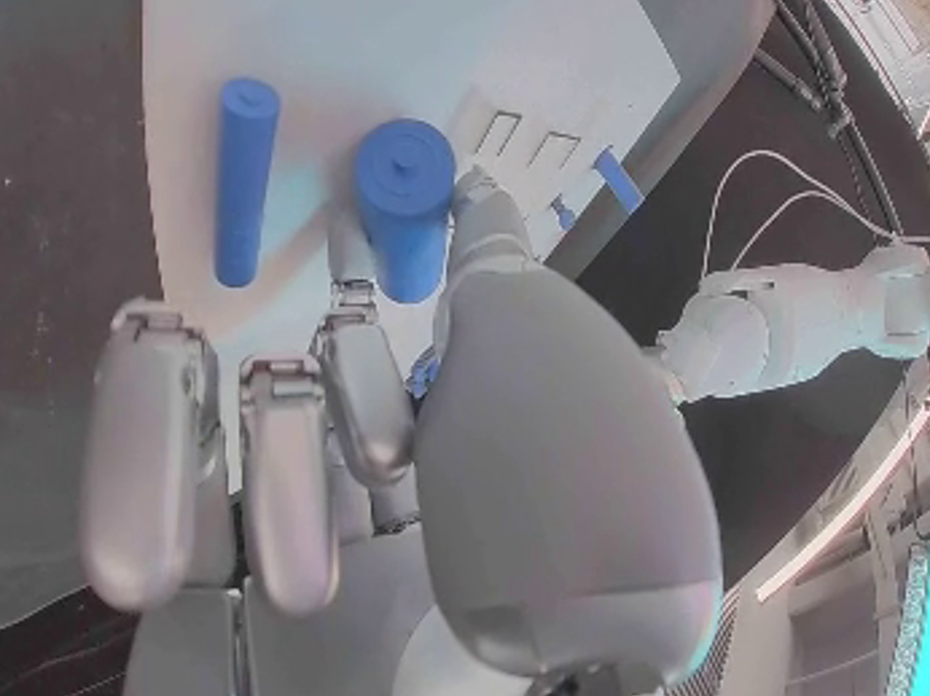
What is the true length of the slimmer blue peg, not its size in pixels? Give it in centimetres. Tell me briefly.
The real-world length of the slimmer blue peg comes to approximately 4.9 cm.
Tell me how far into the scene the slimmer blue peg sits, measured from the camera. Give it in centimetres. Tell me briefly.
The z-distance from the camera to the slimmer blue peg is 8.0 cm.
